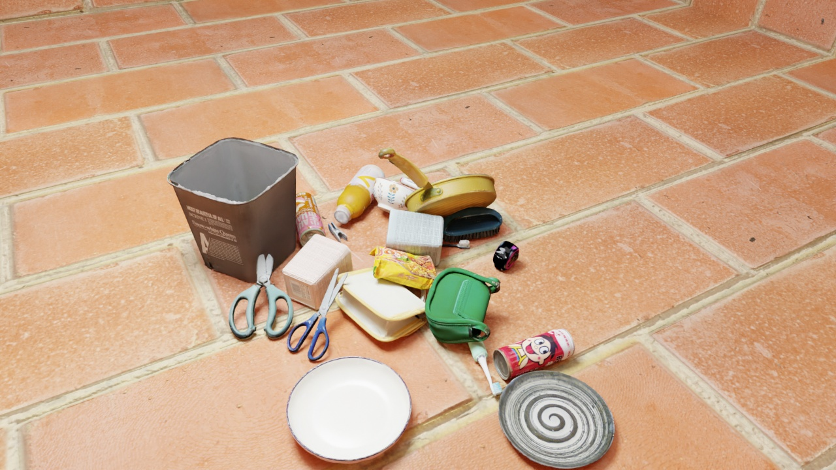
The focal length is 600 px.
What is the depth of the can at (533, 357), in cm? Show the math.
Opposite edges: (495, 367), (572, 338)
Real size across the view ≈ 14.1 cm
Size in pixels = √((572 - 495)² + (367 - 338)²) = 82 px
Depth = focal length · real size / size in pixels = 600 · 14.1 / 82 = 103.2 cm
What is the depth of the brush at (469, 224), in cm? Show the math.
Opposite edges: (443, 227), (502, 219)
Real size across the view ≈ 12.9 cm
Size in pixels = √((502 - 443)² + (227 - 219)²) = 60 px
Depth = focal length · real size / size in pixels = 600 · 12.9 / 60 = 129.0 cm
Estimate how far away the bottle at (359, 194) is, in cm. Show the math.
Opposite edges: (378, 167), (337, 222)
Real size across the view ≈ 15.8 cm
Size in pixels = √((378 - 337)² + (222 - 167)²) = 69 px
Depth = focal length · real size / size in pixels = 600 · 15.8 / 69 = 137.4 cm
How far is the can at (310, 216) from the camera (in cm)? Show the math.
Opposite edges: (297, 193), (308, 240)
Real size across the view ≈ 10.5 cm
Size in pixels = √((308 - 297)² + (240 - 193)²) = 48 px
Depth = focal length · real size / size in pixels = 600 · 10.5 / 48 = 131.2 cm
